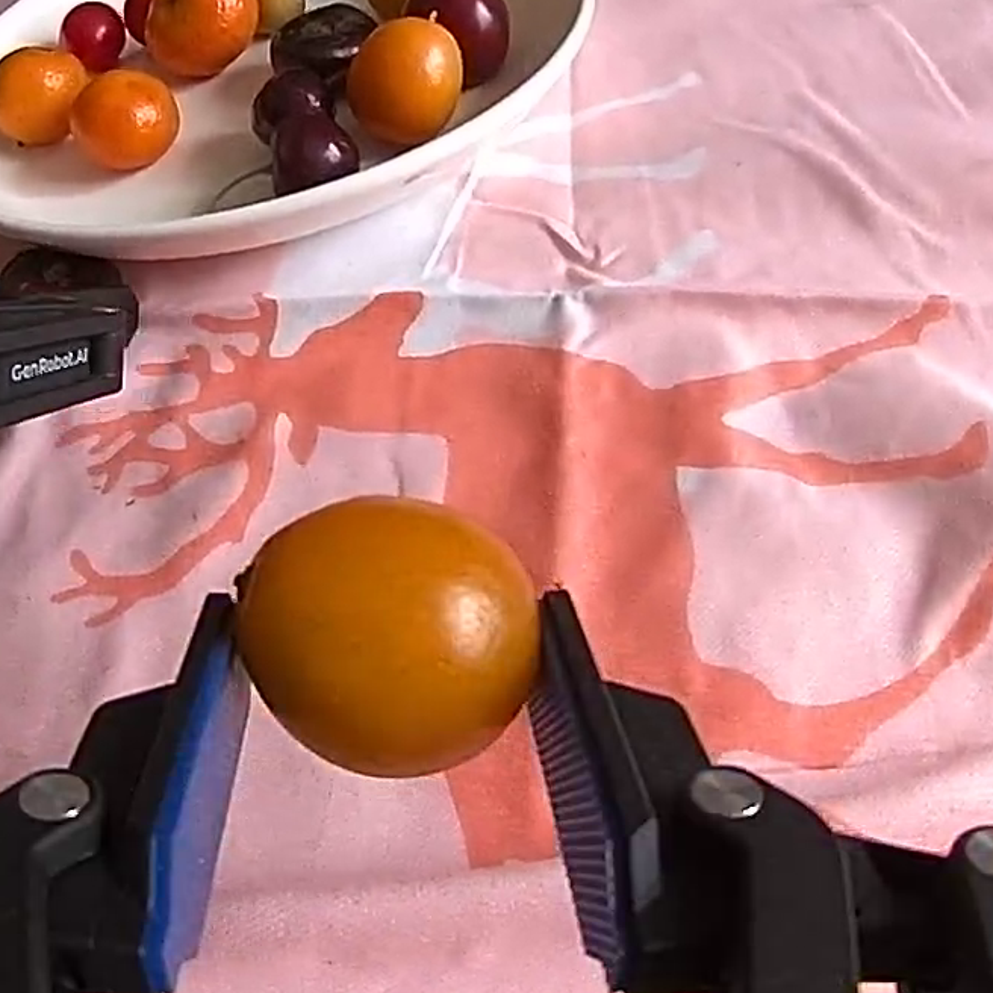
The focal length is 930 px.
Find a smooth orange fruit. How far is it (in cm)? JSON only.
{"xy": [389, 635], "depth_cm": 10.6}
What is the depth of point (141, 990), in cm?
6.3
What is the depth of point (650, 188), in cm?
27.0
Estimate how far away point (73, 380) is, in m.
0.189
